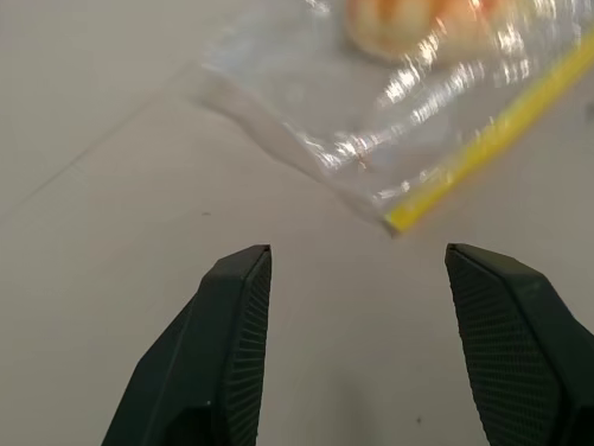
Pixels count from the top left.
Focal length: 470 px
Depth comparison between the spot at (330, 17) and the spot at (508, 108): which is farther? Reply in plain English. The spot at (330, 17), I'd say.
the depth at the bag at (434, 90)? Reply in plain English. Depth: 7.5 inches.
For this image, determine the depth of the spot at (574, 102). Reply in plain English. 6.7 inches.
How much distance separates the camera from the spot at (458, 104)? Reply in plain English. It's about 7.2 inches away.
